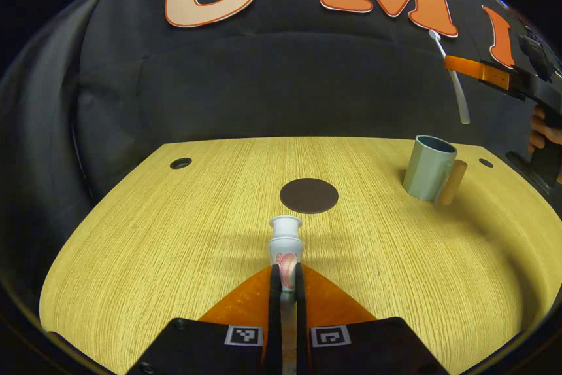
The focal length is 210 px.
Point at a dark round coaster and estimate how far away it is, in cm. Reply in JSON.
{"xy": [309, 196], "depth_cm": 35.9}
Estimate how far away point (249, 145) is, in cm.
54.2
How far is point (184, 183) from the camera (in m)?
0.404
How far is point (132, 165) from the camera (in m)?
0.550
